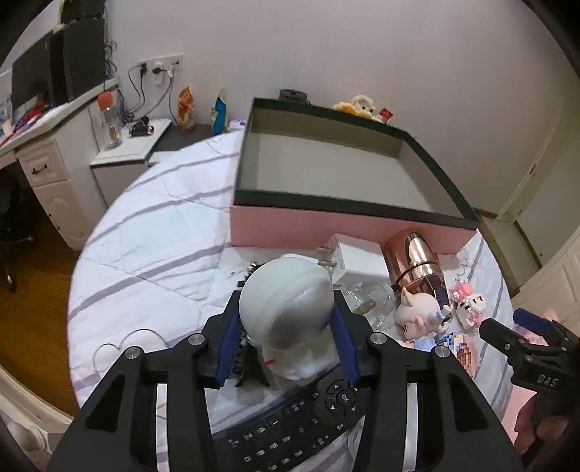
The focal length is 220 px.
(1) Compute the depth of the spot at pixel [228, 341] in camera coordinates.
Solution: 8.0 centimeters
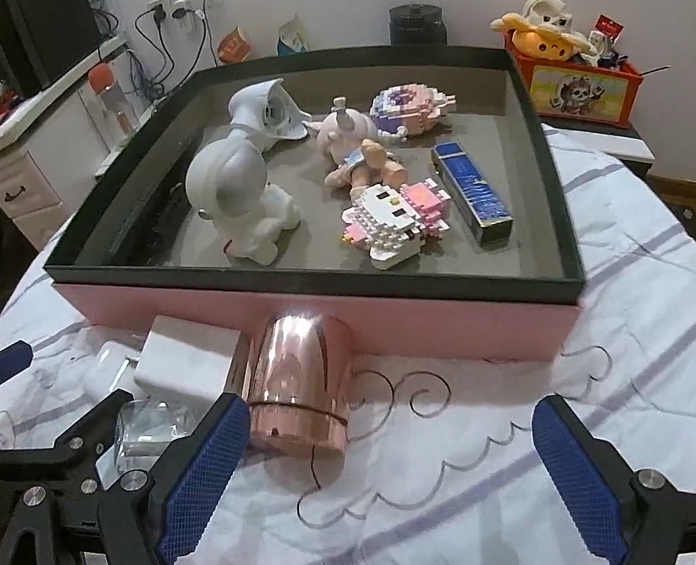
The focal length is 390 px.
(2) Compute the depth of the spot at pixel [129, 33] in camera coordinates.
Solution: 92.2 centimeters
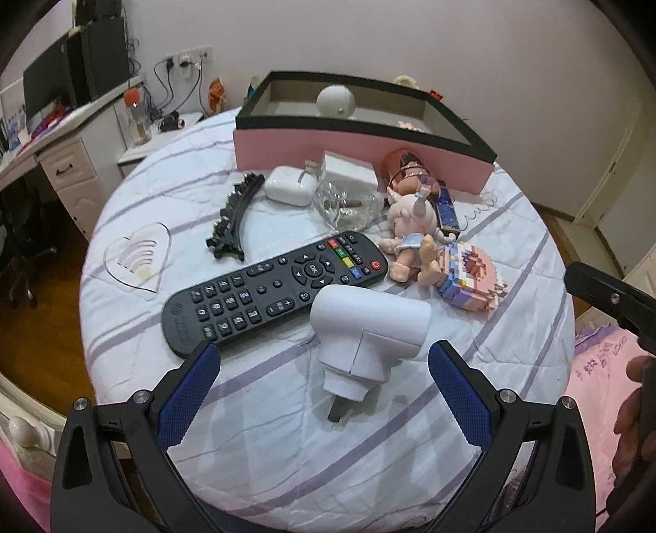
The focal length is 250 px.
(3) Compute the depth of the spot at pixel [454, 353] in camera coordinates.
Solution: 9.2 centimeters
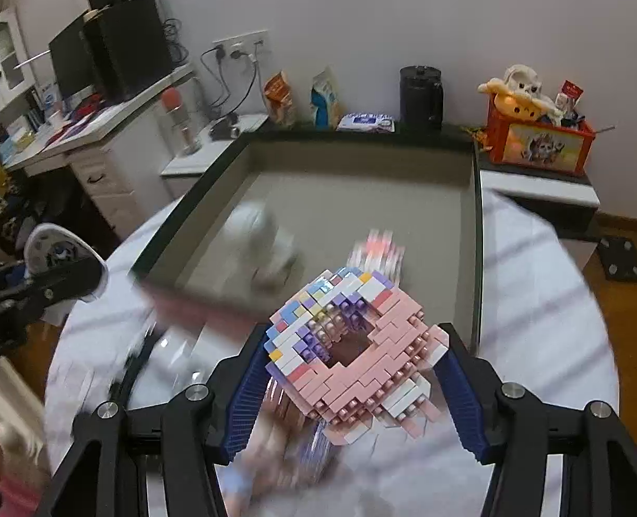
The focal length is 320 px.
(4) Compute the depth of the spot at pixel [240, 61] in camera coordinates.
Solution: 102.3 centimeters
